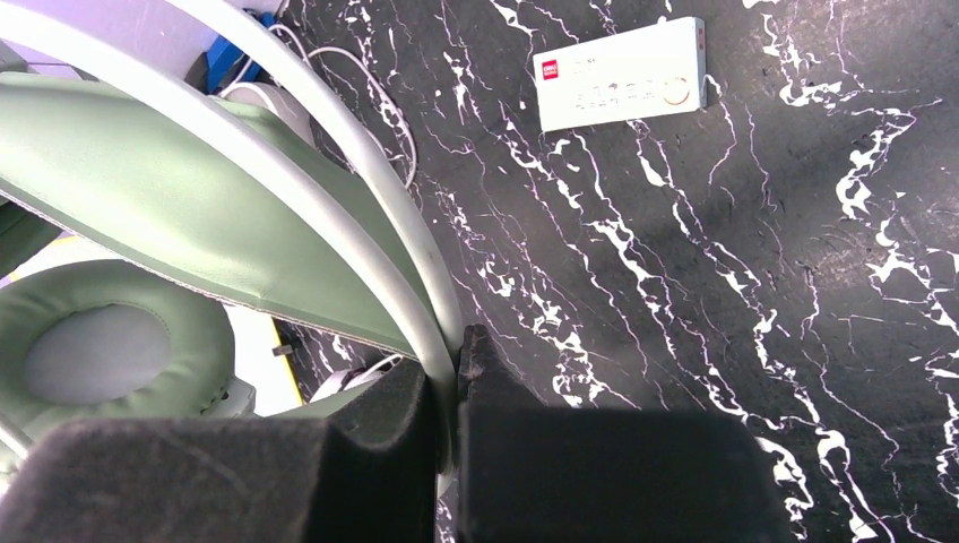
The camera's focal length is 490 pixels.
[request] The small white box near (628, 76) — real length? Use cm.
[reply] 11.3
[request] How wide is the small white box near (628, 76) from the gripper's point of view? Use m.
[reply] 0.055
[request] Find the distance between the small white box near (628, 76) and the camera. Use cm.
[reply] 32.5
